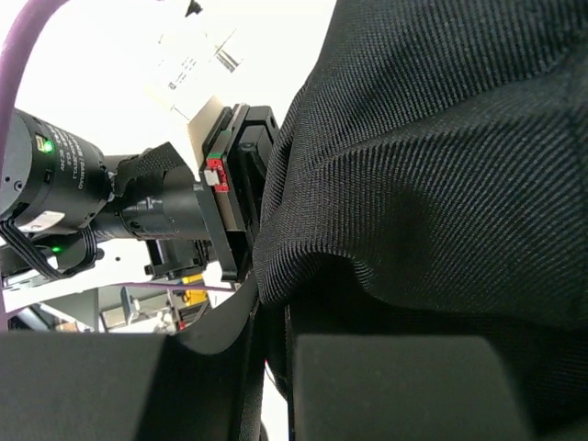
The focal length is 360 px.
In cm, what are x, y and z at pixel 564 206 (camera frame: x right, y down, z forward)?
(4.9, -0.4, 6.4)

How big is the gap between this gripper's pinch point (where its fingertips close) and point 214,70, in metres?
0.09

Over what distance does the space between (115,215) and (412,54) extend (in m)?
0.20

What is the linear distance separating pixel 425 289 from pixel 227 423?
0.05 metres

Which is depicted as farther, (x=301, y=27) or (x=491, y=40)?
(x=301, y=27)

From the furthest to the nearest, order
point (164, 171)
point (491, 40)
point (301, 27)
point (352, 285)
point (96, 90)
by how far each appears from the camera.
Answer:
point (96, 90) > point (301, 27) > point (164, 171) > point (352, 285) > point (491, 40)

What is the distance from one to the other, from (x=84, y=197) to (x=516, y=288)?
193 millimetres

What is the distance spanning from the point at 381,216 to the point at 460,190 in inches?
0.69

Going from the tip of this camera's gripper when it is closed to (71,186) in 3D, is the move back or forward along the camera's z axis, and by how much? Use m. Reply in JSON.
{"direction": "forward", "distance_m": 0.024}

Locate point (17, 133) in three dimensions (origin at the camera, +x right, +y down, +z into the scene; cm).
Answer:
(-11.6, -3.9, 14.9)

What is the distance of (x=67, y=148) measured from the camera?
0.17 metres

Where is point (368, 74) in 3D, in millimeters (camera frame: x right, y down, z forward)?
(16, -33, 78)

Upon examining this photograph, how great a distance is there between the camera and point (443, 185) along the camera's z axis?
0.245 feet

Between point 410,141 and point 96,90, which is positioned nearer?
point 410,141

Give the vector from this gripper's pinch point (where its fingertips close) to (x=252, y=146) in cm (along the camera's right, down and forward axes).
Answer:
(-1.5, -5.7, 3.4)

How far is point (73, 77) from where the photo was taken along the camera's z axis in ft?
1.94

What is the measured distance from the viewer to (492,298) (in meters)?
0.08

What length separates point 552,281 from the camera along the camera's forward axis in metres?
0.07

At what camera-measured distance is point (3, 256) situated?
0.22m

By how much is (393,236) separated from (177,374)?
0.190 ft

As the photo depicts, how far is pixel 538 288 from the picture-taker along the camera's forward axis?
0.07m

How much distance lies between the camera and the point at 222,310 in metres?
0.09

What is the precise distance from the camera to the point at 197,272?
1.684 feet

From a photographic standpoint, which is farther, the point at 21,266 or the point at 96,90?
the point at 96,90

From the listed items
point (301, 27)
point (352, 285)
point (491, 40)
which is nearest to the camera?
point (491, 40)

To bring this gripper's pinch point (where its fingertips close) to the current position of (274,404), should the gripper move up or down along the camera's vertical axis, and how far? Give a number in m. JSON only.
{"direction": "down", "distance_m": 0.294}

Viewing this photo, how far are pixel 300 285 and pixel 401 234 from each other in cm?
3.0
